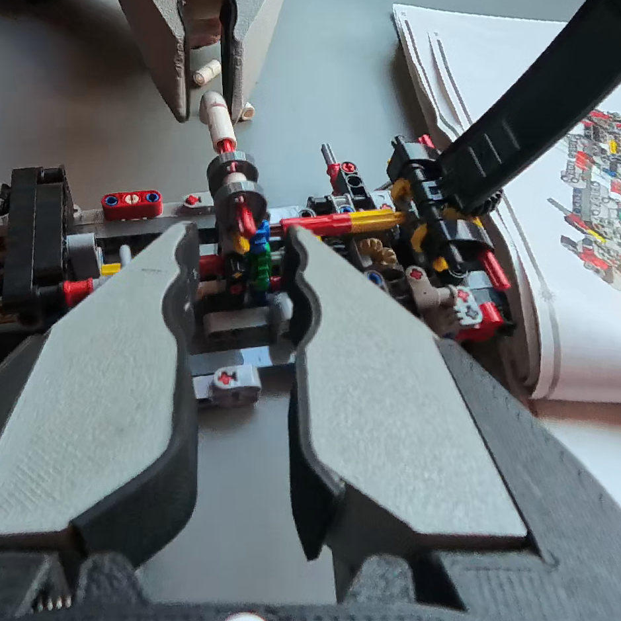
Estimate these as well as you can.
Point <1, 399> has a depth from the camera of 3.0 in.
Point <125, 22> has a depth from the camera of 11.9 in.
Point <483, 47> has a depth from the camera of 12.7 in.
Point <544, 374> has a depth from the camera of 7.5 in.
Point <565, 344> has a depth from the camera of 7.5 in.
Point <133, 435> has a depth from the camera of 2.9 in.
